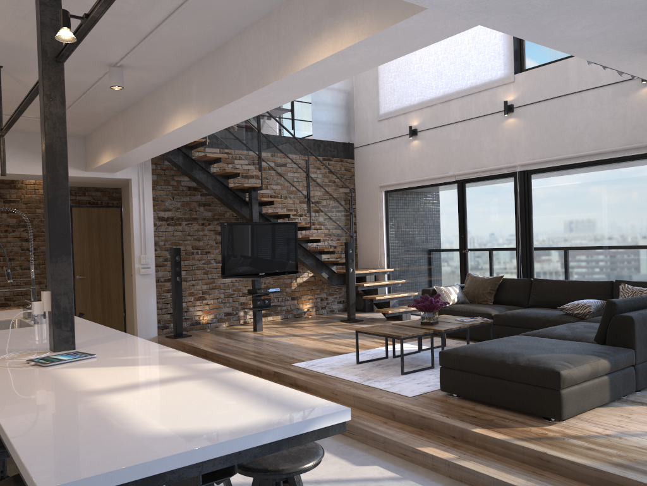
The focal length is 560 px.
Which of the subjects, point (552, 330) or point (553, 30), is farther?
point (552, 330)

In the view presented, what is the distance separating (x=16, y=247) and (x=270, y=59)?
642cm

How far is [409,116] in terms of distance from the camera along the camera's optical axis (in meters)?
8.83

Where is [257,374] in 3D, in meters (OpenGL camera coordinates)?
(-0.66, -1.23, -5.58)

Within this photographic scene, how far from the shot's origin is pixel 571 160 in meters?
6.71

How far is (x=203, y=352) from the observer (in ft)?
21.6

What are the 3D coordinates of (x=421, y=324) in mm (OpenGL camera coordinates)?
(966, -718, -5543)

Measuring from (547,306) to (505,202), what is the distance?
1722 mm

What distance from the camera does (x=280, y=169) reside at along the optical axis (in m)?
7.85

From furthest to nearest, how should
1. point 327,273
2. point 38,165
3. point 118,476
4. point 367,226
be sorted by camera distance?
point 367,226 → point 327,273 → point 38,165 → point 118,476

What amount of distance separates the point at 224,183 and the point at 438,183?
3.18m

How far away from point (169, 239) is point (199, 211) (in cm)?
61

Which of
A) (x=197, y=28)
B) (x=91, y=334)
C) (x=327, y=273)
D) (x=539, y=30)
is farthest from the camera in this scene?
(x=327, y=273)

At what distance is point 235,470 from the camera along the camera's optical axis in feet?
4.71

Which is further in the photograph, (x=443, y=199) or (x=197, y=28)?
(x=443, y=199)

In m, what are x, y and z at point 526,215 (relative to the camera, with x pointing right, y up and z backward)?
(2.64, 0.47, -7.28)

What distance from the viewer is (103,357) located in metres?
2.53

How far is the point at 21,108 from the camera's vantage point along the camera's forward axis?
357 cm

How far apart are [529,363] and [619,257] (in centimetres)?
344

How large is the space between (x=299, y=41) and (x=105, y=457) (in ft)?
8.78

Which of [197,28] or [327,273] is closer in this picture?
[197,28]

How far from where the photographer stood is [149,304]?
7698 millimetres

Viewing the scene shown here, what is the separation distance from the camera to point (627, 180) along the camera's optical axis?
20.6ft
